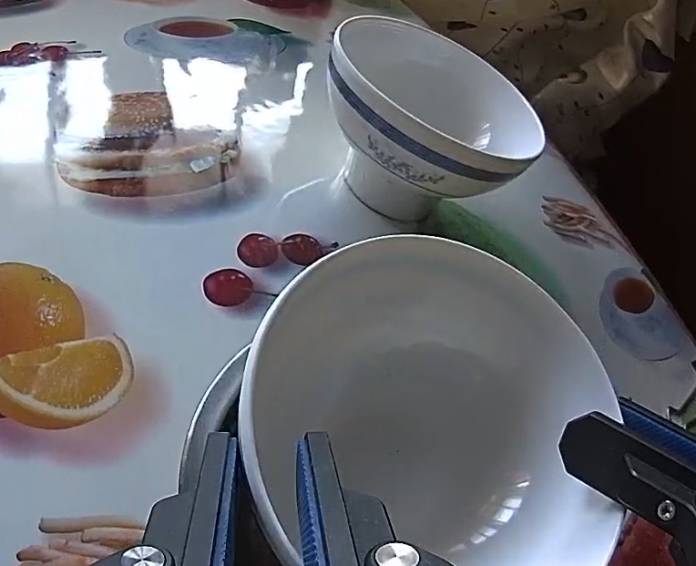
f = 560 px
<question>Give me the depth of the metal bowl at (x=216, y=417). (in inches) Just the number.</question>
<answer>5.5</answer>
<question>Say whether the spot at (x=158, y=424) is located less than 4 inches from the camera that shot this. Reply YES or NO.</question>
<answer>NO</answer>
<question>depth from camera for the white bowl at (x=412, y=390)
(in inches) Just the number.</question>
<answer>6.5</answer>
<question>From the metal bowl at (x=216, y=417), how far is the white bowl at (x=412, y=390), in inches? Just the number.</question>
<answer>2.3</answer>
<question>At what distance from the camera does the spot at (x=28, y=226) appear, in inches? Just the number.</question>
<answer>7.9</answer>
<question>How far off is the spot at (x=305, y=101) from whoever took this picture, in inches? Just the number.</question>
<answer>12.9</answer>
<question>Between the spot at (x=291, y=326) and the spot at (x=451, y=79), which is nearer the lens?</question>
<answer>spot at (x=291, y=326)</answer>
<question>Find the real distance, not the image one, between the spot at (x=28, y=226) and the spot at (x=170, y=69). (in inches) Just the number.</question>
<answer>5.8</answer>
